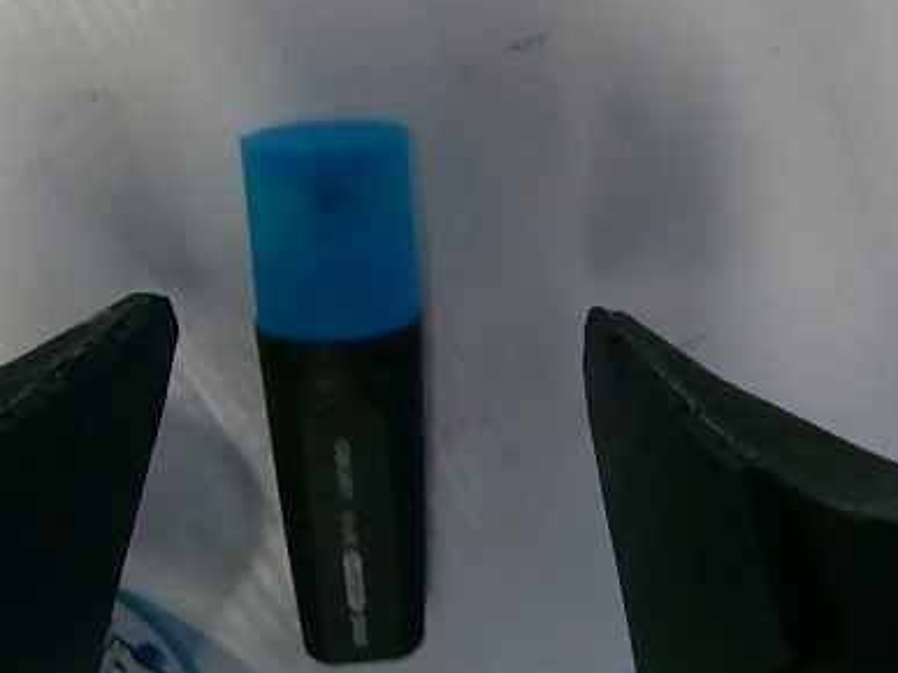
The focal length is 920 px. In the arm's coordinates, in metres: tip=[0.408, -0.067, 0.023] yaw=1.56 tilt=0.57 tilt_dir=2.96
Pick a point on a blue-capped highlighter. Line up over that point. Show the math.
Blue-capped highlighter: at (335, 425)
Where the gripper would land: (371, 323)
Gap right in the picture ≈ -0.007 m
Gap up in the picture ≈ -0.017 m
Picture right, in the arm's axes = (cos(yaw), sin(yaw)) = (cos(1.56), sin(1.56)) = (0.011, 1.000)
Picture up, in the arm's axes = (-sin(yaw), cos(yaw)) = (-1.000, 0.011)
Move = gap right * picture right + gap up * picture up = -0.007 * (0.011, 1.000) + (-0.017) * (-1.000, 0.011) = (0.017, -0.007) m
Target = tip + move = (0.408, -0.067) + (0.017, -0.007) = (0.425, -0.074) m
Length of the move = sqrt(0.017^2 + (-0.007)^2) = 0.018 m
Lined up already (within 0.02 m)? 0.018 < 0.02, so yes
